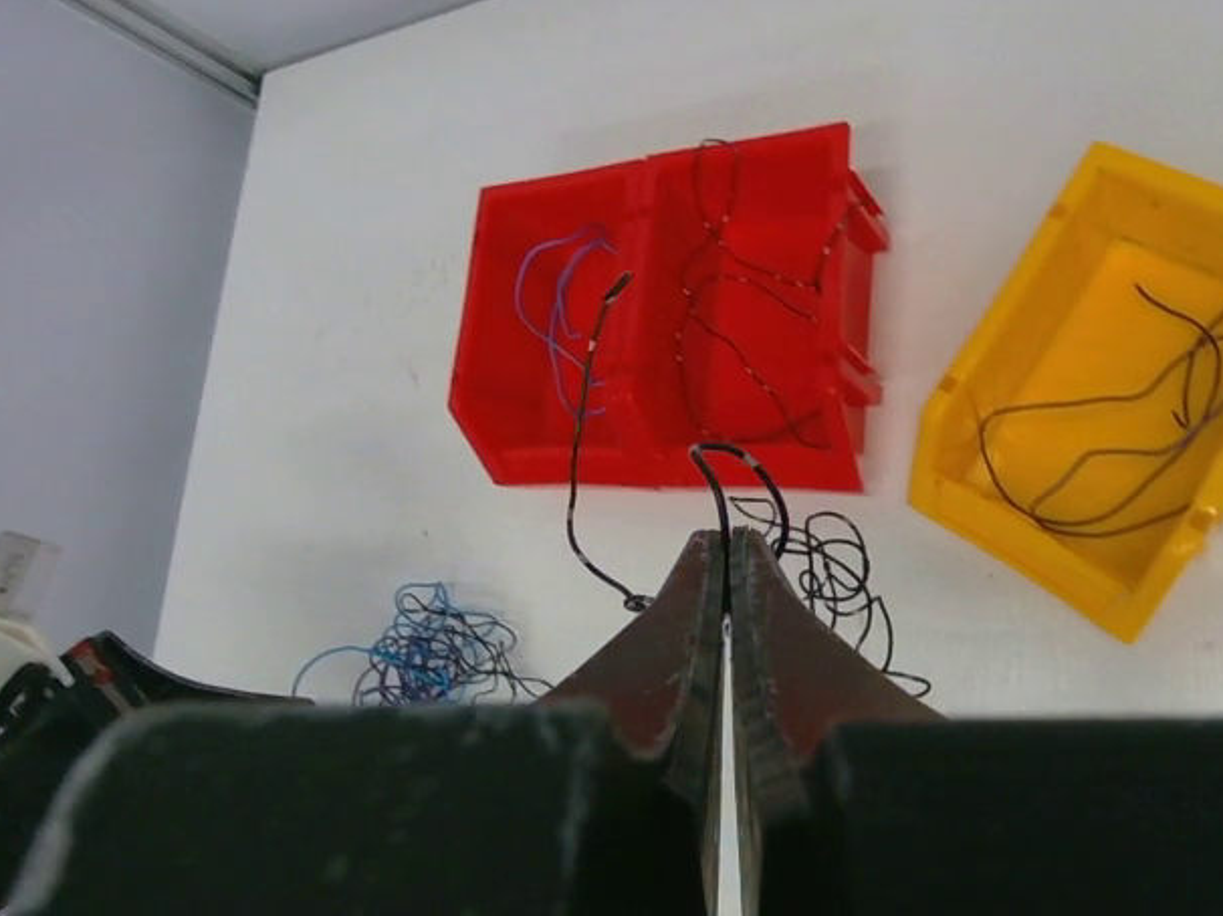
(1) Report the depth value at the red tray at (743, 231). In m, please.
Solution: 0.533 m
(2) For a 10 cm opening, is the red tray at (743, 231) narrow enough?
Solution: no
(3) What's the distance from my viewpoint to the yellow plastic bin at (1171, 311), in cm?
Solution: 41.2 cm
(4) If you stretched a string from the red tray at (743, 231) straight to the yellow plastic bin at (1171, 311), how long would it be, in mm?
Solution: 245 mm
